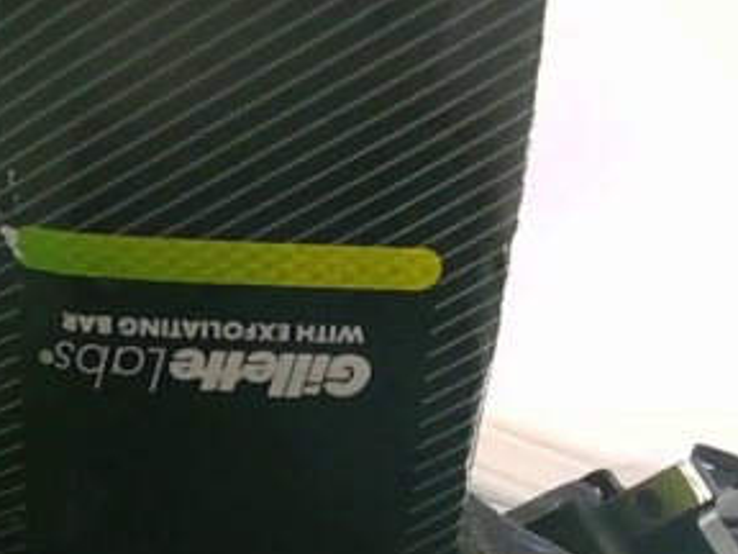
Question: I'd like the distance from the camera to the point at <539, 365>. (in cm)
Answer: 94.4 centimetres

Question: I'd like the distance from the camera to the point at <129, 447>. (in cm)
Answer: 9.7 centimetres

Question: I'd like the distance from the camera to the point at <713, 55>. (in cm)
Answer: 78.0 centimetres

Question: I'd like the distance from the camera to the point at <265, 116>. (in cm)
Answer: 8.7 centimetres

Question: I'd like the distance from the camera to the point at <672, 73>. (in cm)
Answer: 78.9 centimetres

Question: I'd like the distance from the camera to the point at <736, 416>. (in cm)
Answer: 95.5 centimetres

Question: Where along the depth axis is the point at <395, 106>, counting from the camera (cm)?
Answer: 8.8 centimetres

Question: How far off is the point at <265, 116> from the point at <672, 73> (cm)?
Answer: 75.1 centimetres

